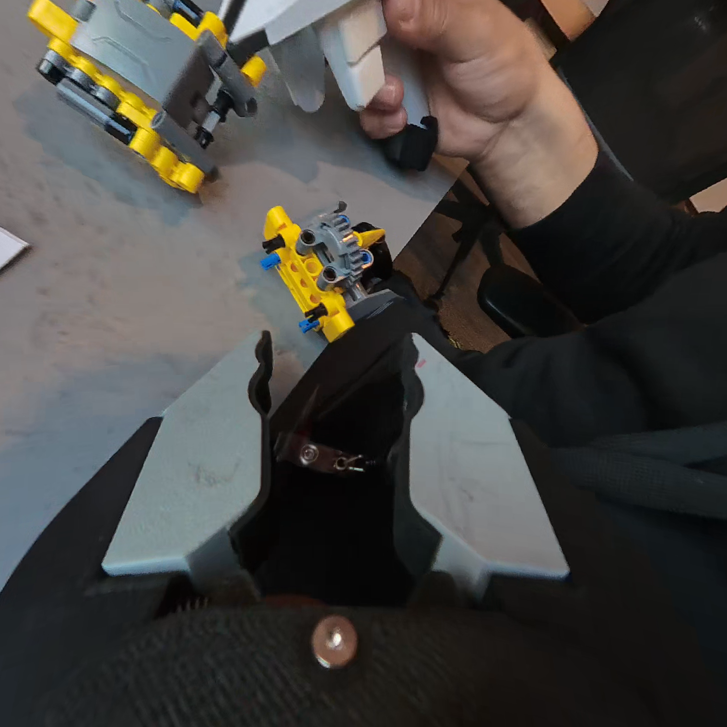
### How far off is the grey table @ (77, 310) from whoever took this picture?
12.5 cm

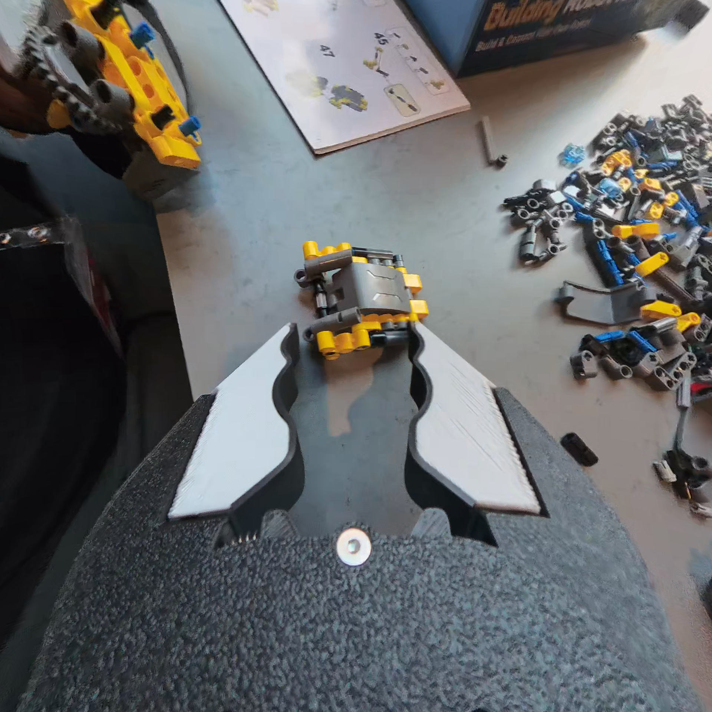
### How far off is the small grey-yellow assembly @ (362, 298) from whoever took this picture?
13.8 cm

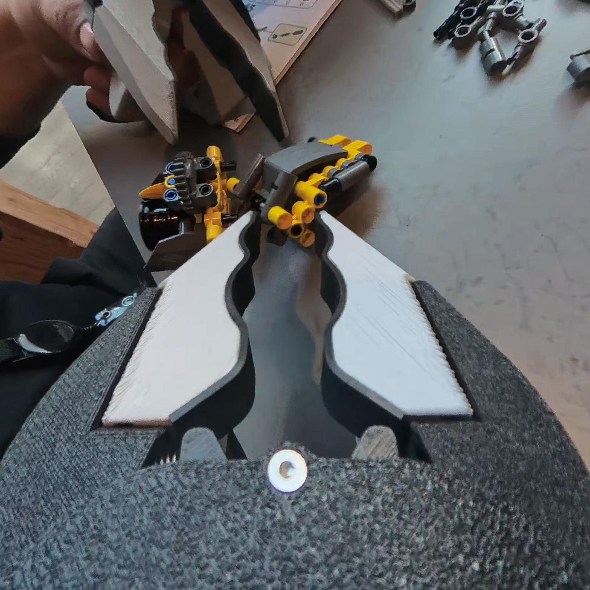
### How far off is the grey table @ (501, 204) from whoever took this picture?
14.0 cm

